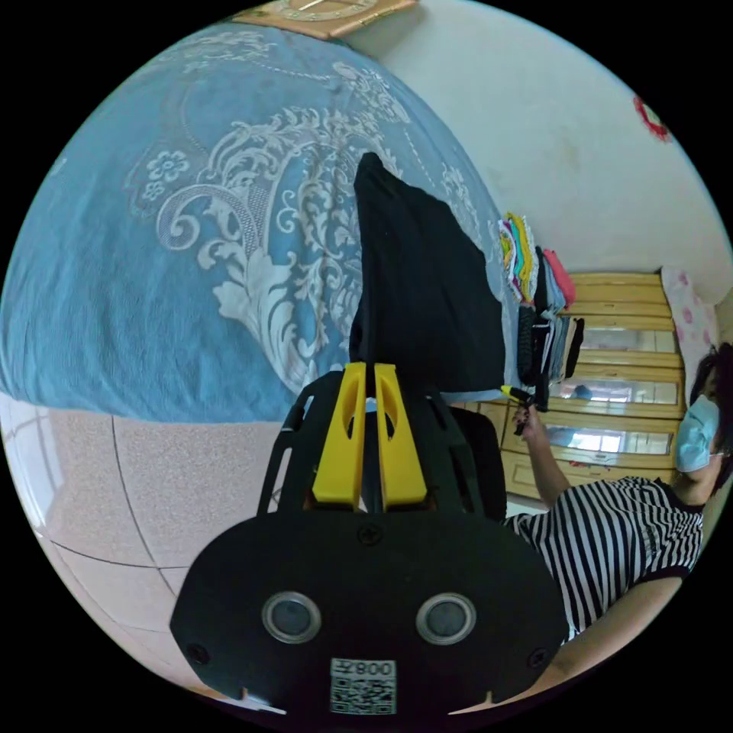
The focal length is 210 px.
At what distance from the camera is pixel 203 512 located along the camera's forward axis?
1.520 feet

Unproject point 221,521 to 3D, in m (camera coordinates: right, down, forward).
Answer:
(-0.497, 0.496, 0.504)

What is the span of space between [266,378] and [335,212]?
0.580 feet

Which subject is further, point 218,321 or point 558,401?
point 558,401

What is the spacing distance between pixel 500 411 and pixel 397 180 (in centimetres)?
172.9

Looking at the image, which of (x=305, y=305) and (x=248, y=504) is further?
(x=248, y=504)

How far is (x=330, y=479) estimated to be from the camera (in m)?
0.06

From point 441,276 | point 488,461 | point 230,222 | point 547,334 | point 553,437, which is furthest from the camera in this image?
point 553,437

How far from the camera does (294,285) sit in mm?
161

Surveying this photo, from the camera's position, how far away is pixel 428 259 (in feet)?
0.94

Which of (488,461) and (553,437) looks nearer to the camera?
(488,461)

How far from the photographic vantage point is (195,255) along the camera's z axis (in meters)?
0.10

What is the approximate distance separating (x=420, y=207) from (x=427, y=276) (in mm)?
124

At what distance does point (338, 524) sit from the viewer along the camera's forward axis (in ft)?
0.16

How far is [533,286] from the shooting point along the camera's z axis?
778 mm

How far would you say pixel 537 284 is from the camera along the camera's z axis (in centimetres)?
91.2

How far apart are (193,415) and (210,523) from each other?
70.9 cm

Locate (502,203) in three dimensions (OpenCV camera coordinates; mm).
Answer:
(658, -843, 747)

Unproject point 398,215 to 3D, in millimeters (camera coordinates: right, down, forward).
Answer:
(37, -205, 236)

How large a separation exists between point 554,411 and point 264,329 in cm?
177.8

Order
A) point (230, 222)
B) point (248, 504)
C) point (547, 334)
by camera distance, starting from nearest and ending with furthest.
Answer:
point (230, 222)
point (248, 504)
point (547, 334)

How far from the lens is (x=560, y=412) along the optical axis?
3.775 feet

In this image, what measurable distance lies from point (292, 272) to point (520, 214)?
1300 millimetres
